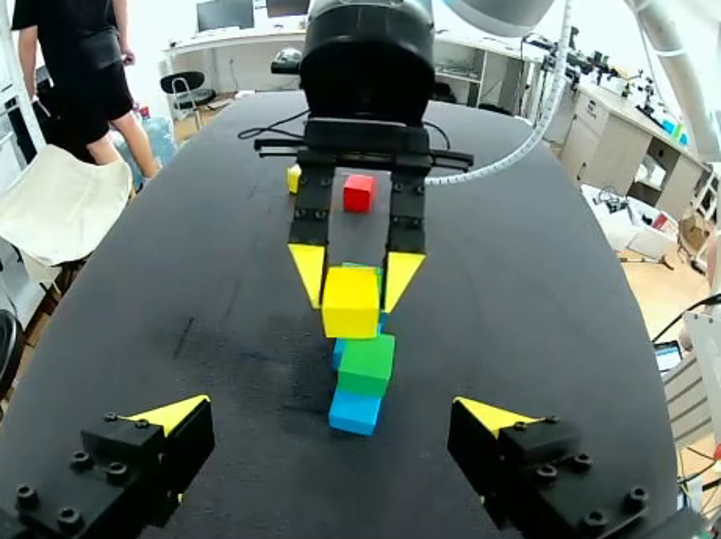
Trimming the image from the bottom edge upward, which of the red cube near [357, 192] or the green cube near [368, 360] stays visible longer?
A) the red cube
B) the green cube
A
Ranked by vertical place in the image, with rank 1 nearest the top edge, which of the green cube near [368, 360] or the red cube near [357, 192] has the lower-numbered rank?
A) the red cube
B) the green cube
A
A list sorted from nearest to farthest from the camera puts the red cube near [357, 192] before the green cube near [368, 360]. Is that order wrong or correct?
A) correct
B) wrong
B
Stretching a string straight from the camera to each, which of the red cube near [357, 192] or the yellow cube near [351, 302] needs less string?
A) the yellow cube
B) the red cube
A
